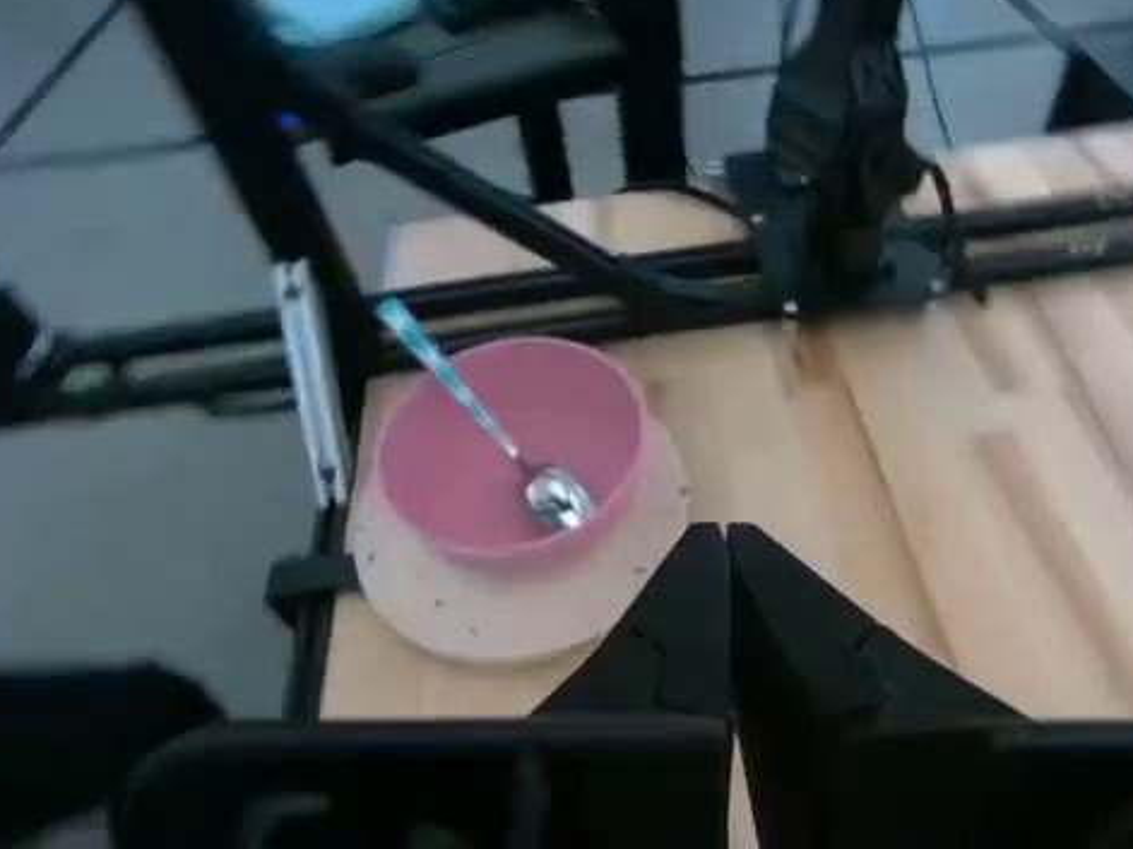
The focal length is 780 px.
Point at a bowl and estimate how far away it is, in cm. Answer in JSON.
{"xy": [556, 390], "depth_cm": 47.6}
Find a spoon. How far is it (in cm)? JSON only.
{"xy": [556, 499], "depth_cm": 46.7}
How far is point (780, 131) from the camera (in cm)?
50.2
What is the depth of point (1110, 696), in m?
0.38
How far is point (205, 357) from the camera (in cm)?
58.4
